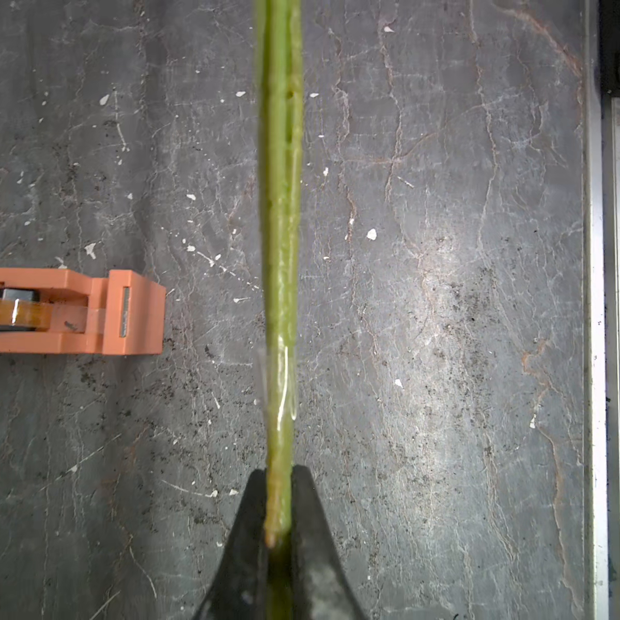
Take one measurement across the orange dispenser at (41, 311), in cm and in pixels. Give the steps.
True size ≈ 4.3 cm
Edges: (41, 352), (42, 268)
Size in the image = √((42 - 41)² + (352 - 268)²) = 84 px
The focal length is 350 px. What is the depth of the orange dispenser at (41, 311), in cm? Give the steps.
Depth = focal length · true size / size in the image = 350 · 4.3 / 84 = 17.9 cm
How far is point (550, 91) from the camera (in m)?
0.26
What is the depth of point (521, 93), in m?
0.26
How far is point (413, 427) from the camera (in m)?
0.23
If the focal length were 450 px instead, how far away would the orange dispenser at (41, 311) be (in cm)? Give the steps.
Depth = focal length · true size / size in the image = 450 · 4.3 / 84 = 23.0 cm
